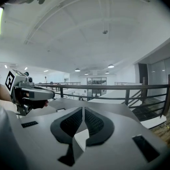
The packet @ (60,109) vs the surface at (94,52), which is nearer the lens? The packet @ (60,109)
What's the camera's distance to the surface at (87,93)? 843.6 cm
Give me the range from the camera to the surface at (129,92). 72.1 cm
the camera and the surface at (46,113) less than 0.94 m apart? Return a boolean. True
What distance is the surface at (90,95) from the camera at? 840.9 cm
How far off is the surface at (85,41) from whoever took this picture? 257.9 cm
